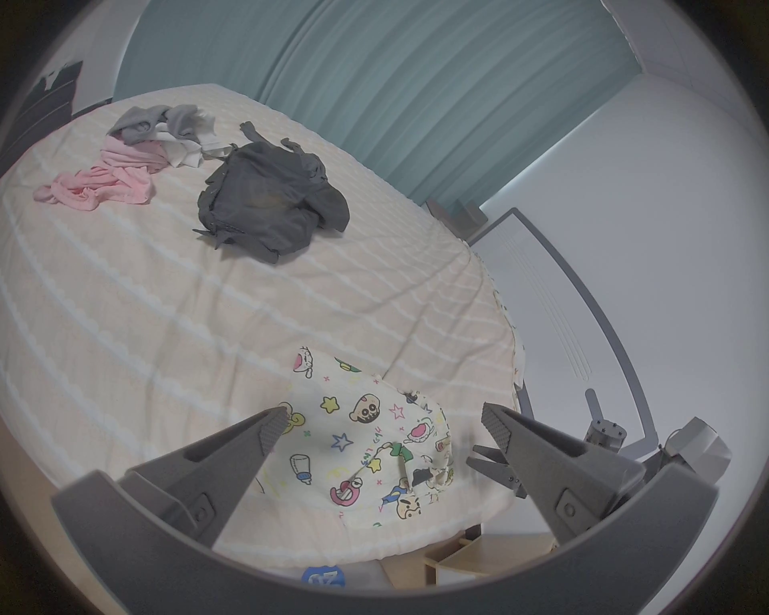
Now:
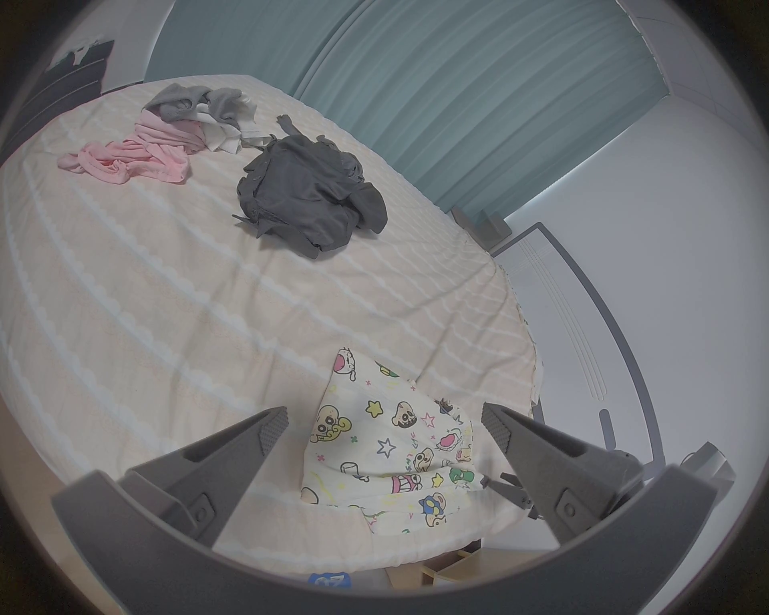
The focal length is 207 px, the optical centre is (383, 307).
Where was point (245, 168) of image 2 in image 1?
[207, 181]
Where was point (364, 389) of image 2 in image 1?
[320, 386]
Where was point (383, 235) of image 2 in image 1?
[349, 233]
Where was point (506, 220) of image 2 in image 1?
[481, 208]
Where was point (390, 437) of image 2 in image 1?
[347, 431]
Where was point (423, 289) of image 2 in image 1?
[391, 283]
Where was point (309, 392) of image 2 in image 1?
[273, 391]
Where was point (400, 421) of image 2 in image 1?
[359, 415]
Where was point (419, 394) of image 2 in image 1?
[384, 387]
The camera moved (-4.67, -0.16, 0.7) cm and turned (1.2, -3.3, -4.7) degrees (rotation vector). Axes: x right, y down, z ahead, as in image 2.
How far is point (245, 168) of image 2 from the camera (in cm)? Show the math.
In image 1: (207, 181)
Lens distortion: too large to triangulate
Depth by eye ≈ 33.7 cm
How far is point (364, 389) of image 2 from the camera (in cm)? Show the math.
In image 1: (320, 386)
Lens distortion: small
Without the rotation = (320, 386) rotated by (-1.2, 3.3, 4.7) degrees = (326, 385)
Parallax in x = 326 - 364 = -38 px
Pixels from centre = 326 - 383 = -57 px
Depth = (focal length * move right - pixels from centre * move ahead) / parallax = (207 * (-4.67) - (-57) * 0.7) / (-38) = (-966.69 - (-39.9)) / (-38) = -926.79 / (-38) = 24.4 cm
